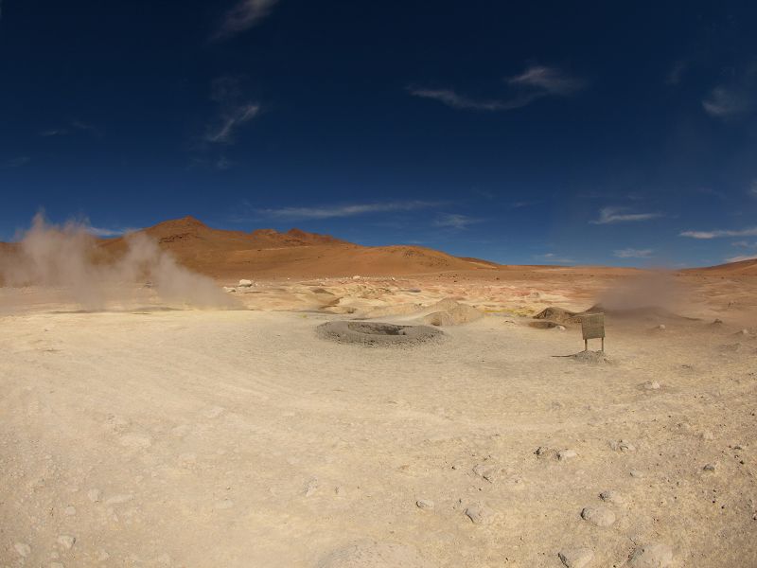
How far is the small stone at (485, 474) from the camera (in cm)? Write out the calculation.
Endpoints: (473, 473), (497, 473)
True size ~ 21.2 cm
Apparent size = 497 - 473 = 24 px
Focal length ~ 440 px
Distance = focal length * true size / apparent size = 440 * 21.2 / 24 = 388.7 cm
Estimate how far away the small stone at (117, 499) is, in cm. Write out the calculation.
Endpoints: (105, 502), (133, 496)
True size ~ 21.6 cm
Apparent size = sqrt((133 - 105)**2 + (502 - 496)**2) = 29 px
Distance = focal length * true size / apparent size = 440 * 21.6 / 29 = 327.7 cm
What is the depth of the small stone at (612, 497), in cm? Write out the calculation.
Endpoints: (598, 495), (626, 500)
True size ~ 22.1 cm
Apparent size = sqrt((626 - 598)**2 + (500 - 495)**2) = 28 px
Distance = focal length * true size / apparent size = 440 * 22.1 / 28 = 347.3 cm
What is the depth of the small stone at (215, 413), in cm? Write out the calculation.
Endpoints: (204, 417), (225, 408)
True size ~ 26.5 cm
Apparent size = sqrt((225 - 204)**2 + (417 - 408)**2) = 23 px
Distance = focal length * true size / apparent size = 440 * 26.5 / 23 = 507.0 cm
